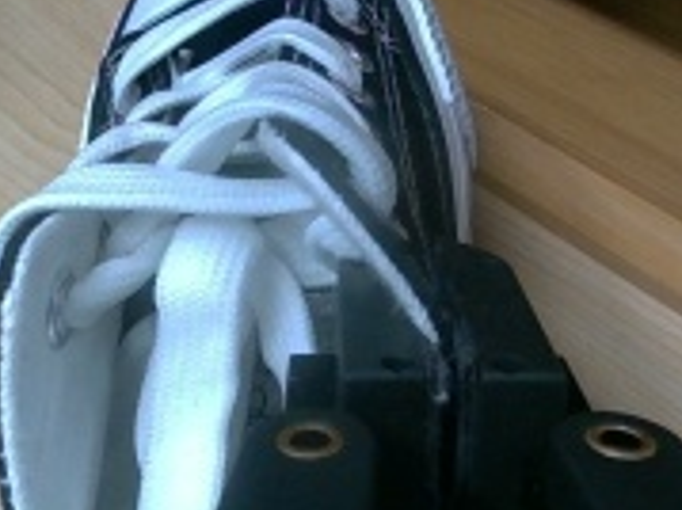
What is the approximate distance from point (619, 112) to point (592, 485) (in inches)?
8.63

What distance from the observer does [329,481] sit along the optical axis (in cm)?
6.7

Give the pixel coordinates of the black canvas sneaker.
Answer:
[272, 138]

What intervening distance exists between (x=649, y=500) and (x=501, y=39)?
9.59 inches

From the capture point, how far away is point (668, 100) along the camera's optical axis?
0.265 meters

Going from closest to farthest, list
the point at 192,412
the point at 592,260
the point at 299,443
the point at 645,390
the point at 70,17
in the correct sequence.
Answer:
the point at 299,443, the point at 192,412, the point at 645,390, the point at 592,260, the point at 70,17

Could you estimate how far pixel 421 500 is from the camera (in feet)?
0.269

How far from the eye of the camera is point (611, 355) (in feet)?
0.750

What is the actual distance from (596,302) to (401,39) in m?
0.113

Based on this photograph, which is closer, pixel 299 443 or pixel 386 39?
pixel 299 443

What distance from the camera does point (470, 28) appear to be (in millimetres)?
292

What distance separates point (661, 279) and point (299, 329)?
14.9 cm

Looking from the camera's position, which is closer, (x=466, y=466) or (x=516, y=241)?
(x=466, y=466)

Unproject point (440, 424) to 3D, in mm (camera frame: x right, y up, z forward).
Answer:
(10, -17, 82)

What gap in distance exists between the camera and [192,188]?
11.5 centimetres

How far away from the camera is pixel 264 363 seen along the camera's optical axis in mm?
116

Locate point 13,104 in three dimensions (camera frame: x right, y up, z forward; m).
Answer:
(-0.121, 0.056, 0.306)

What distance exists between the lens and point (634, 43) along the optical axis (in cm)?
28.0
